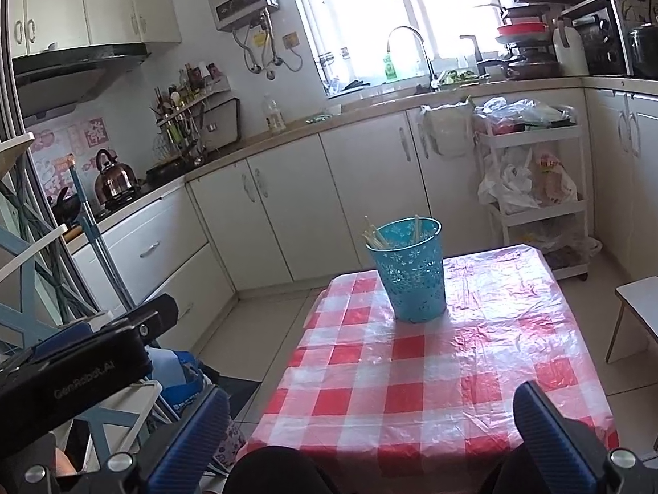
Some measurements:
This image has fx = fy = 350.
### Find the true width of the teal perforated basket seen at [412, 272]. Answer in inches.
4.3

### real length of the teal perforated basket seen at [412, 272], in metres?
0.193

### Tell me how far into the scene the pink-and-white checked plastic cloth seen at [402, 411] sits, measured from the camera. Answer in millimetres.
465

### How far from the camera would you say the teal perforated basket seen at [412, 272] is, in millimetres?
573

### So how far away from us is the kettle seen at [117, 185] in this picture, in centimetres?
134.7

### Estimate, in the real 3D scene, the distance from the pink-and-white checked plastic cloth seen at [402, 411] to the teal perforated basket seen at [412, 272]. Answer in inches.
8.9

